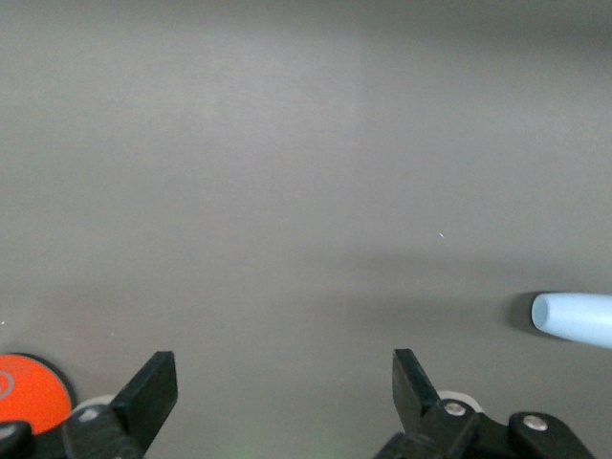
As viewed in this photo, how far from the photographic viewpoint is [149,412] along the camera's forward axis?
12.7 cm

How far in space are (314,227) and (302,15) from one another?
29.3 centimetres

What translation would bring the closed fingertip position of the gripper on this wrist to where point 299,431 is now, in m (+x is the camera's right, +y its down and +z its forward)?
(-0.005, 0.274, 0.462)

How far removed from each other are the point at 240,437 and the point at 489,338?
44.6cm

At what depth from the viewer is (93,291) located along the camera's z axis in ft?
1.939

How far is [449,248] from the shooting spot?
0.555 m

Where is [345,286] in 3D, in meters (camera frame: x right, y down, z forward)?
(0.057, 0.081, 0.572)

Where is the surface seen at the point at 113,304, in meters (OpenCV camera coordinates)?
(-0.316, 0.114, 0.594)

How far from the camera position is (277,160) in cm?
53.9

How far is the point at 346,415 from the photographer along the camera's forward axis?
0.616 meters

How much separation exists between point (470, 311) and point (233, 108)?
0.469 metres

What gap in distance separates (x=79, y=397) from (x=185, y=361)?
0.670 ft

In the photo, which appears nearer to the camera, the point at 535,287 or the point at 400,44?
the point at 400,44

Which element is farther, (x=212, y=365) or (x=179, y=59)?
(x=212, y=365)

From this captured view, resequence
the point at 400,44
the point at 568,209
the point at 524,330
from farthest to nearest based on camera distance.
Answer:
the point at 524,330 > the point at 568,209 > the point at 400,44

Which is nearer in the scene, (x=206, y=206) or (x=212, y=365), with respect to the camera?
(x=206, y=206)

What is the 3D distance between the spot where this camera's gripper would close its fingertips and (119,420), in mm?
71

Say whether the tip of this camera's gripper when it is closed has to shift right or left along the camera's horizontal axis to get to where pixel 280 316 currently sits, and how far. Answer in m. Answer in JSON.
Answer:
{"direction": "left", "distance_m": 0.034}

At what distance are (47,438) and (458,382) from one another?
612mm

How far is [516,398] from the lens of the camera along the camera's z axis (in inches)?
23.56

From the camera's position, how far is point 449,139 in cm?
52.6

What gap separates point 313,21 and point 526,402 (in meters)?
0.671

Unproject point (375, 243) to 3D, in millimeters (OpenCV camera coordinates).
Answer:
(100, 15, 557)

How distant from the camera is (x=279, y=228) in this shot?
55.8 centimetres

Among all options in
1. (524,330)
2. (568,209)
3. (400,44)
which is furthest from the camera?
(524,330)

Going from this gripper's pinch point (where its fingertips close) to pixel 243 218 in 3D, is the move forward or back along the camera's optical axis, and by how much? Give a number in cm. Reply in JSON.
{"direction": "forward", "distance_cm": 39.3}

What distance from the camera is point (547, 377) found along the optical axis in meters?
0.590
